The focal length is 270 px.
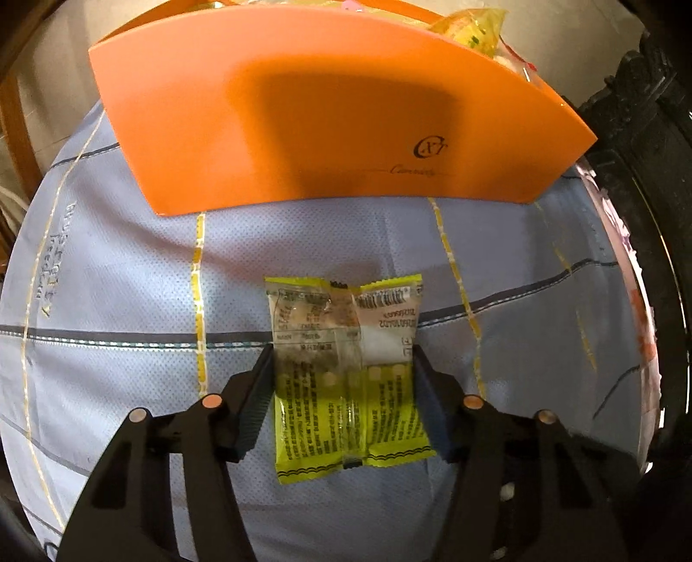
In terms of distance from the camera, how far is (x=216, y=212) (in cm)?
14.1

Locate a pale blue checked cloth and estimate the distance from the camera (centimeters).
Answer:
(130, 294), 11.4 centimeters

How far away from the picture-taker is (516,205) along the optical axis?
214 millimetres

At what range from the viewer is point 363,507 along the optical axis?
103mm

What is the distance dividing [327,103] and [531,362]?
0.209 m

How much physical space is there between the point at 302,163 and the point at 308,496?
0.551 ft

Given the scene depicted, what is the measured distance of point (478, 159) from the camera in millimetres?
142

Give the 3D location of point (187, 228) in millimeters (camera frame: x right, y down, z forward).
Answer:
(-90, -34, 134)

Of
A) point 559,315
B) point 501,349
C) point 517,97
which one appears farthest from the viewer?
point 559,315

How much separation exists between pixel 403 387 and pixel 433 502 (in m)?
0.086

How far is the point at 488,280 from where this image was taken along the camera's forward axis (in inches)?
6.70

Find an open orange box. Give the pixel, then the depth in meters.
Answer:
(329, 129), 0.105 meters

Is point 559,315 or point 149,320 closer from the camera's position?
point 149,320

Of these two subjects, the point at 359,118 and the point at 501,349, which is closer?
the point at 359,118

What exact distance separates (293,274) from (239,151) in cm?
6.9

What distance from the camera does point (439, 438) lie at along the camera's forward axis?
0.227ft

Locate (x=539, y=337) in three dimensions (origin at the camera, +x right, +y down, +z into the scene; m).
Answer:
(0.157, 0.040, 0.165)

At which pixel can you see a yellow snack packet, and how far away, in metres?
(346, 372), 0.106 metres

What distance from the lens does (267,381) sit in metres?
0.095

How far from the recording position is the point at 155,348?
109mm
